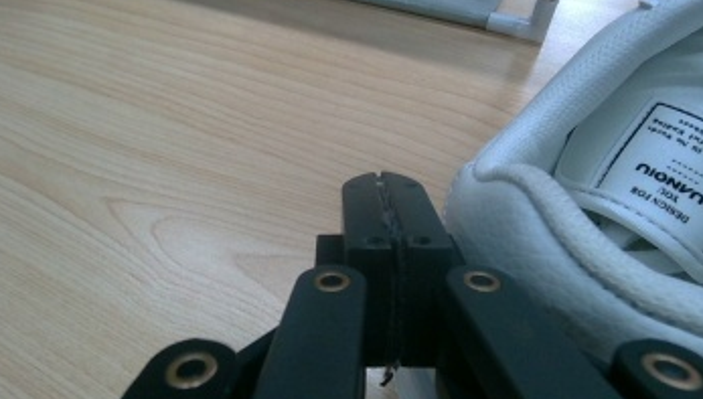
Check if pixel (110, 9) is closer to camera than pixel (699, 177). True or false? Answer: False.
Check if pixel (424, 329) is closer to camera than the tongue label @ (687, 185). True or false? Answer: True.
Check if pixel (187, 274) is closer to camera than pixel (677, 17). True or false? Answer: False.
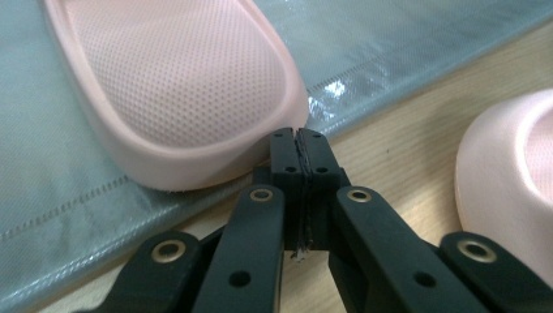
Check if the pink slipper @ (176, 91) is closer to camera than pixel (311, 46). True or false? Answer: True.
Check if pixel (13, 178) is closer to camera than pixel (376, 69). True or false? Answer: True.
